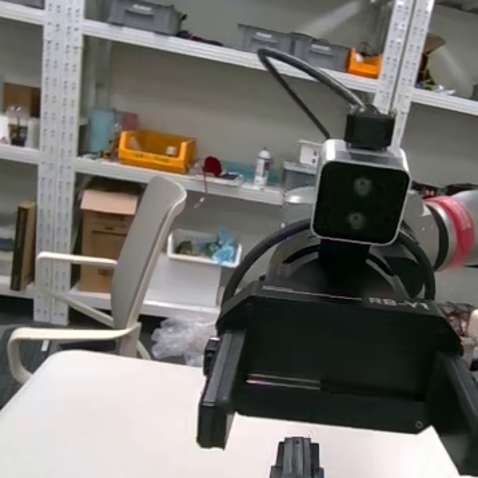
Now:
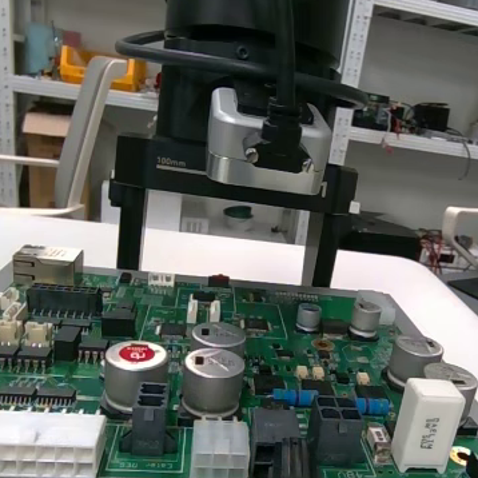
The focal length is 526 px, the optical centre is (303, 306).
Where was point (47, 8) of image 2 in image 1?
[109, 90]
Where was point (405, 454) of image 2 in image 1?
out of view
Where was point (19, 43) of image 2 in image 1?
[83, 126]
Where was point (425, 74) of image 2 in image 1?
[458, 158]
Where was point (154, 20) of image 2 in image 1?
[205, 104]
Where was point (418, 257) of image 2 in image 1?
hidden
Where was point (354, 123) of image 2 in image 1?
hidden
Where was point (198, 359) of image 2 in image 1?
out of view
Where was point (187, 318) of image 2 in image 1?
out of view
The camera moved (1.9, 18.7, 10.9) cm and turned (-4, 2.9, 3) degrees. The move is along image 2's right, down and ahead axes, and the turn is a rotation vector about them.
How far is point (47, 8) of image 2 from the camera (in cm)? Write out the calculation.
In image 1: (109, 90)
Lens distortion: too large to triangulate
Depth ≈ 254.6 cm
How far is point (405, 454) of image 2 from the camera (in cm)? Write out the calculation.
In image 1: out of view, so can't triangulate
Depth ≈ 14.5 cm
